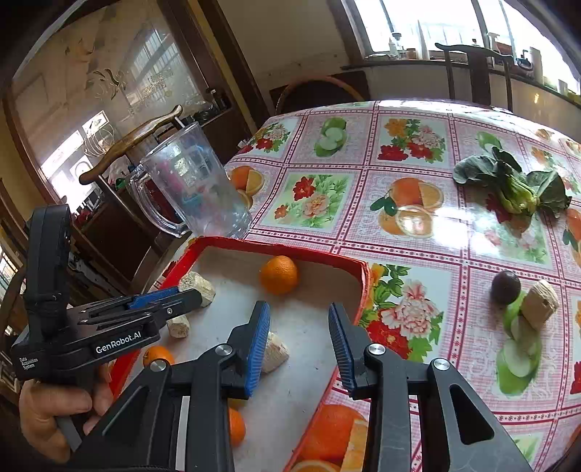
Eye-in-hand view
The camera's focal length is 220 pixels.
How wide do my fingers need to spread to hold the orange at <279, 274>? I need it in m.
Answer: 0.032 m
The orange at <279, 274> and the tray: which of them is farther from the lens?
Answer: the orange
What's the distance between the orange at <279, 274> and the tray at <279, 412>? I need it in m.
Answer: 0.107 m
